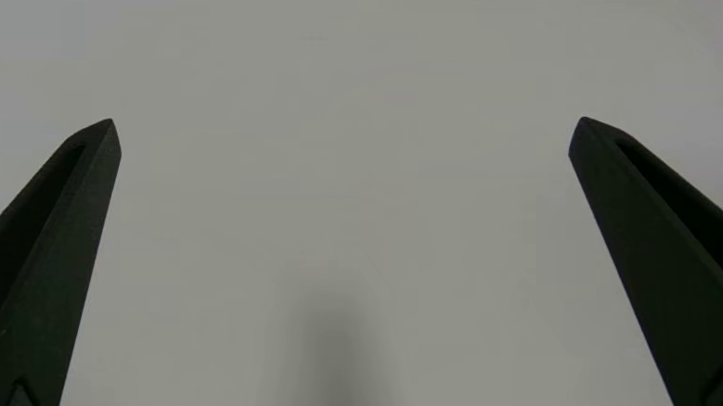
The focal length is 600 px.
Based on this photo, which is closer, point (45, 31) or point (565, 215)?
point (565, 215)

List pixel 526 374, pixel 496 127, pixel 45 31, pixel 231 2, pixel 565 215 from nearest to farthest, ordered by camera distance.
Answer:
1. pixel 526 374
2. pixel 565 215
3. pixel 496 127
4. pixel 45 31
5. pixel 231 2

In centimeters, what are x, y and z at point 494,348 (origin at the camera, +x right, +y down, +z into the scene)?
(4.3, 4.8, 20.5)

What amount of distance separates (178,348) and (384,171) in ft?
0.372

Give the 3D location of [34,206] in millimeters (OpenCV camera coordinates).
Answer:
(-51, 1, 89)

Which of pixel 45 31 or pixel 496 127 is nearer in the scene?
pixel 496 127

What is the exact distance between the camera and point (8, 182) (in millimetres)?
235

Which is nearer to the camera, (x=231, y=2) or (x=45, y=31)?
(x=45, y=31)

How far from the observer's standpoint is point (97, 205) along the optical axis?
0.334 feet

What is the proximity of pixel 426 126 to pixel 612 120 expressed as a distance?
0.301ft

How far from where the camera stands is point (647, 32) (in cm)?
36.1

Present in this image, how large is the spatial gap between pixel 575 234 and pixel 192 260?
0.487ft

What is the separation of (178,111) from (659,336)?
0.760 feet

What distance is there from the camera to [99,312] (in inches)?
7.84

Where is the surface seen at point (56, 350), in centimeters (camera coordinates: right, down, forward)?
(-4.3, 2.1, 8.2)

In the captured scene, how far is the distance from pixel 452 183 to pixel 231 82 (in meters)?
0.122

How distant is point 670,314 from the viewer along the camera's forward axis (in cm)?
9.4

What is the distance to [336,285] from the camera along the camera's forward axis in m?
0.217

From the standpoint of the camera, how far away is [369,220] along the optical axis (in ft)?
0.786

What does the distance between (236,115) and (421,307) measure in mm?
128

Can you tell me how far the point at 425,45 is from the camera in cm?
33.3

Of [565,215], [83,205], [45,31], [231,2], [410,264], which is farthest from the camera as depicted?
[231,2]

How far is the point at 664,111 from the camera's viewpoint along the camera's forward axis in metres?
0.306
